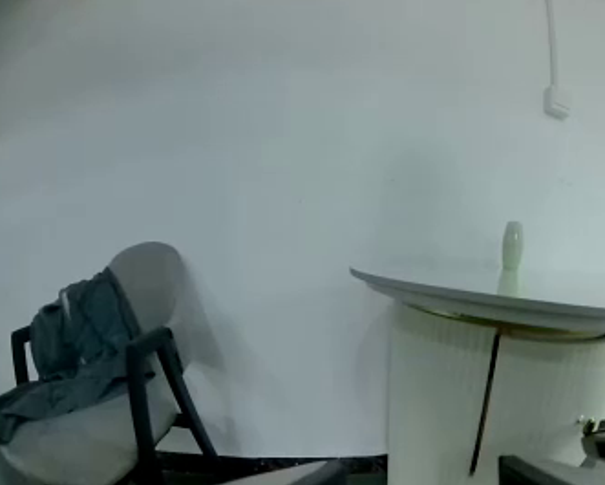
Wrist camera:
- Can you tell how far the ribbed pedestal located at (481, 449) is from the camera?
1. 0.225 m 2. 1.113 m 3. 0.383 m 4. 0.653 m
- 1. 0.225 m
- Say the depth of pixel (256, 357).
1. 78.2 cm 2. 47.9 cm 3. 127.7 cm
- 1. 78.2 cm
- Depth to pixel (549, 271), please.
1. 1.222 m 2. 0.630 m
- 2. 0.630 m
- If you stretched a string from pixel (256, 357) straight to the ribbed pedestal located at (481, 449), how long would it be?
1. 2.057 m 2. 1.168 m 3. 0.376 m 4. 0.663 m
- 4. 0.663 m
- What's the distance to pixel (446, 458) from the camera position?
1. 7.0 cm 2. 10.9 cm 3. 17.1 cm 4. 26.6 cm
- 4. 26.6 cm
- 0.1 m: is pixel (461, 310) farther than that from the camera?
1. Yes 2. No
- 1. Yes
